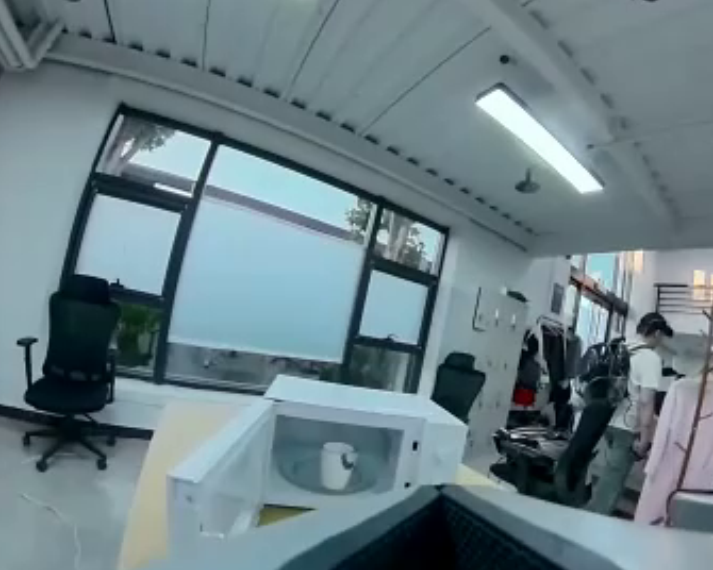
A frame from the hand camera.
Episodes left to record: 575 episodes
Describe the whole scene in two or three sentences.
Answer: The view is tilted and shows a white-walled room with a large dark-framed window and a lit ceiling lamp. In the foreground, a white microwave has its door open, and black office chairs stand around the room. On the right, a person in a white top and a dark cap stands near some hanging clothes.
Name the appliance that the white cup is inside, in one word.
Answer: Microwave
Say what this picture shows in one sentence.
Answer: An open white microwave with a white cup inside stands in a bright room with large windows, office chairs and a person in the background.
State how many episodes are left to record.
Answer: 575 episodes
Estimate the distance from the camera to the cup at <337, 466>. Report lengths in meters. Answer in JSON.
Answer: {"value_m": 0.65}
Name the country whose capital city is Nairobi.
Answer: Nairobi is the capital of Kenya.
